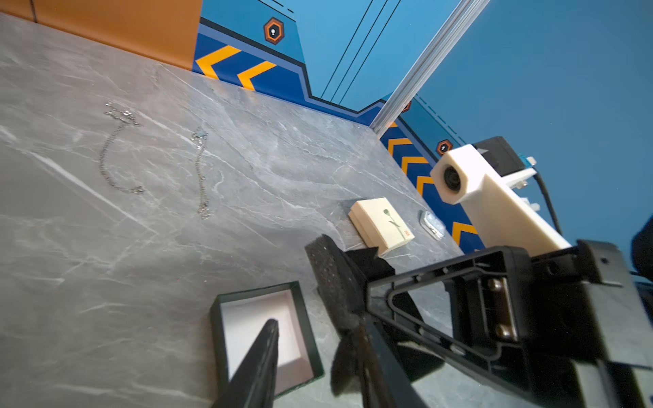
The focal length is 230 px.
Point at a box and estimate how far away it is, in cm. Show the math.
Pixel: (384, 231)
Edge pixels: (361, 200), (395, 248)
Span in the image = sqrt((395 - 361)^2 + (248 - 200)^2) = 59 px
Actual span ≈ 9.0 cm
Depth = focal length * actual span / span in the image = 230 * 9.0 / 59 = 35.1 cm
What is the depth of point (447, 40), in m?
0.647
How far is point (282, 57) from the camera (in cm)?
52.2
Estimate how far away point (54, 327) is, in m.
0.158
